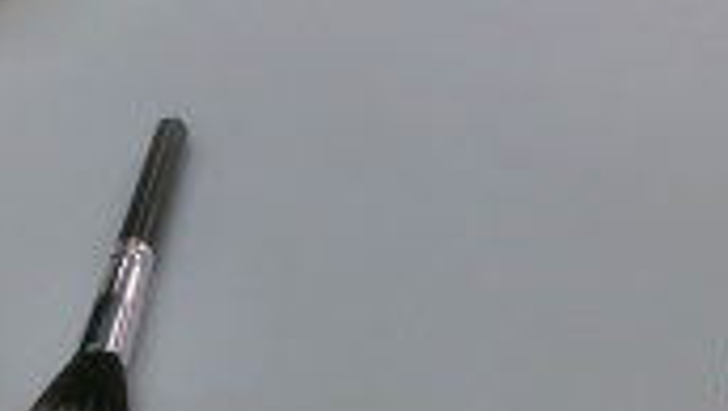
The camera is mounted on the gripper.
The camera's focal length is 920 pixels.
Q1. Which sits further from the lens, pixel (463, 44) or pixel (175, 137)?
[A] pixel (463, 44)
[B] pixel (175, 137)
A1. A

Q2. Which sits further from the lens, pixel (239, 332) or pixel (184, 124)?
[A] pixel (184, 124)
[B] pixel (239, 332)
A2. A

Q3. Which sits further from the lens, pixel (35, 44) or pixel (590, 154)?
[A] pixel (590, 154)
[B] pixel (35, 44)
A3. B

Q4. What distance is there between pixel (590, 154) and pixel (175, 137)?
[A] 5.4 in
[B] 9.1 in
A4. A

